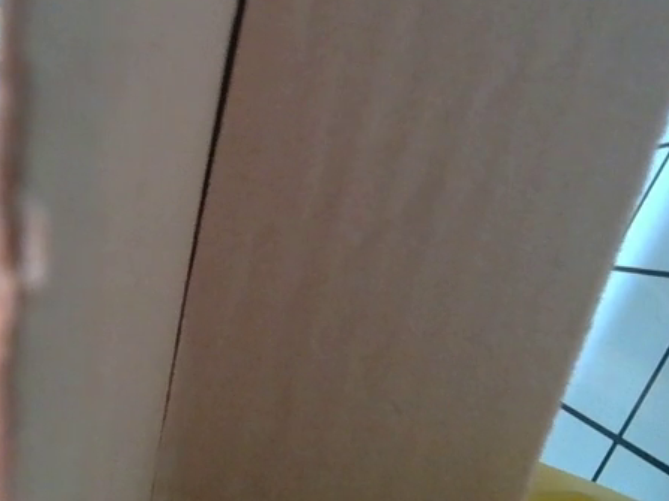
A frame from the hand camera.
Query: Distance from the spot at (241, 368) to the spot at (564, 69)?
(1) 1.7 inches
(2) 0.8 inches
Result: 1
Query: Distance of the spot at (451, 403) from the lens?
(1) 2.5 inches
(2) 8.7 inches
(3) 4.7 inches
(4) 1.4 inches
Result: 1
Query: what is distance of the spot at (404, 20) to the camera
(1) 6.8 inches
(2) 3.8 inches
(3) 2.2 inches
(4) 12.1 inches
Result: 3
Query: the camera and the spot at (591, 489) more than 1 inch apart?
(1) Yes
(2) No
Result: 1
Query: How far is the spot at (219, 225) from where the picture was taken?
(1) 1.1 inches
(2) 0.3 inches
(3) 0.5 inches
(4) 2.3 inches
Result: 4
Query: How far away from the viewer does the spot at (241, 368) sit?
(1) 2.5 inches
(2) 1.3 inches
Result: 1
